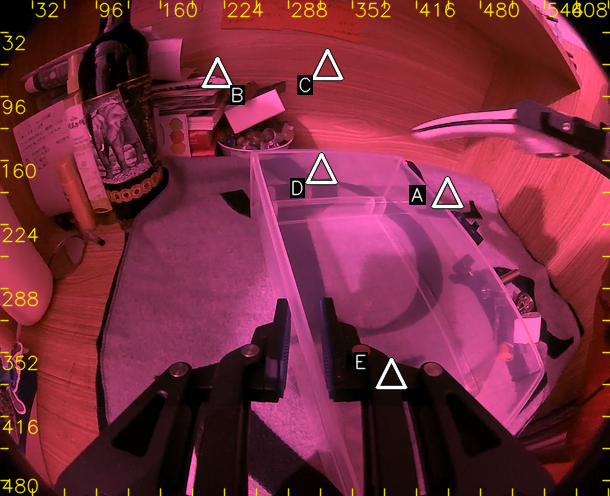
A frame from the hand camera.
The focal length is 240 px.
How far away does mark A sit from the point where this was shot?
Roughly 36.0 centimeters.

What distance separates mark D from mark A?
Around 28.4 centimeters.

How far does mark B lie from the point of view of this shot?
Close to 25.6 centimeters.

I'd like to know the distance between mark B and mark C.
About 16.6 centimeters.

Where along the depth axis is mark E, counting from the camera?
The depth is 6.3 centimeters.

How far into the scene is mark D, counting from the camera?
Approximately 21.3 centimeters.

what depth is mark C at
Looks like 27.8 centimeters.

